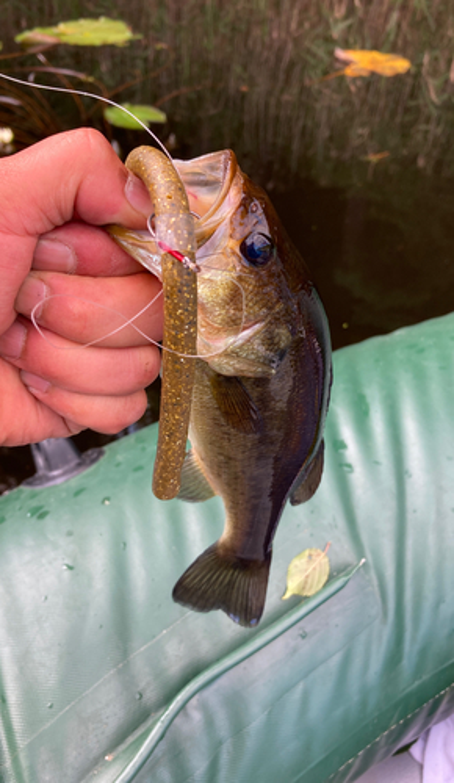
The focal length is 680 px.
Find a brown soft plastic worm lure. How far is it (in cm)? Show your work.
Pixel: (174, 310)
Edges: (158, 151), (177, 492)
Span in the image = √((177 - 158)² + (492 - 151)²) = 342 px
Actual span ≈ 10.2 cm
Depth = focal length · actual span / span in the image = 680 · 10.2 / 342 = 20.3 cm
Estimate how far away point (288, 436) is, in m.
0.264
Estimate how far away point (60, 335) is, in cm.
25.8
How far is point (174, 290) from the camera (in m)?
0.198
